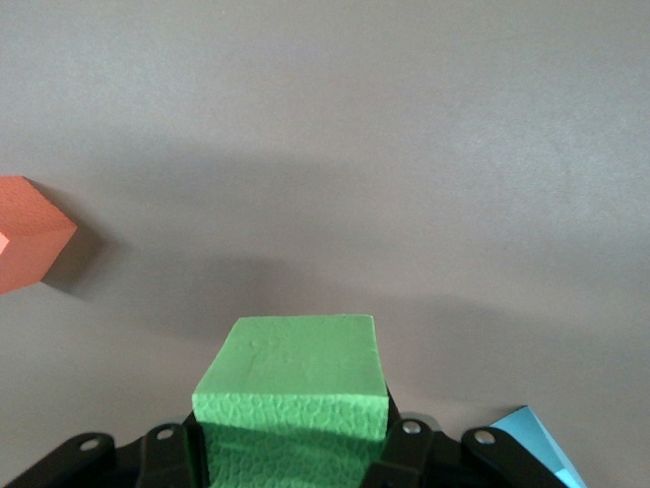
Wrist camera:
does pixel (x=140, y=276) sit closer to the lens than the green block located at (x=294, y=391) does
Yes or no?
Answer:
No
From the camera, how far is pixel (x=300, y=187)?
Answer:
Depth: 27.3 centimetres.
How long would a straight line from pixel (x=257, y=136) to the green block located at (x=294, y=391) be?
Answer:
Roughly 19.7 centimetres.
